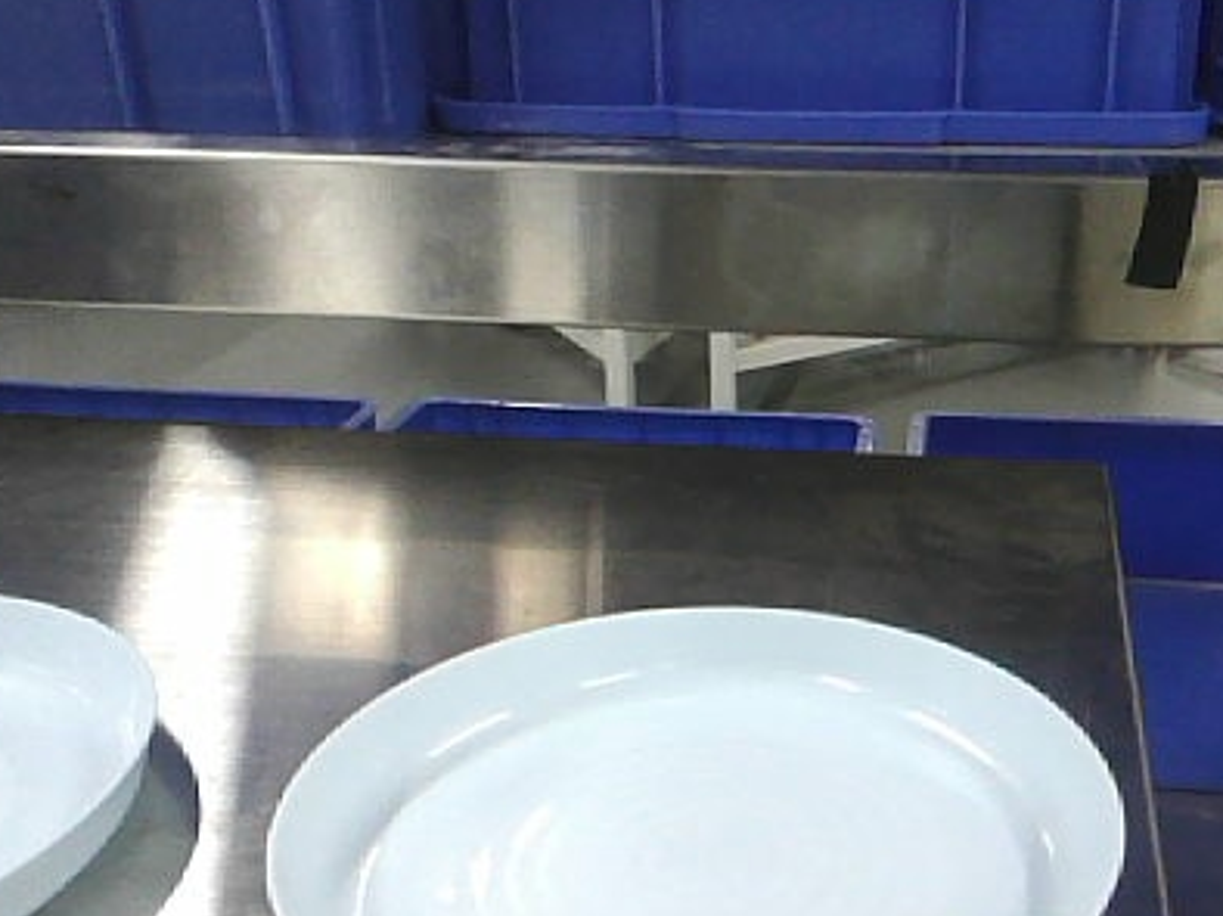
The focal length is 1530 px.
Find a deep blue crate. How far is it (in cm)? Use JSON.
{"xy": [917, 48], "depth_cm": 69.3}
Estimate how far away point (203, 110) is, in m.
0.632
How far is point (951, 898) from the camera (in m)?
0.331
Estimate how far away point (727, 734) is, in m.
0.392
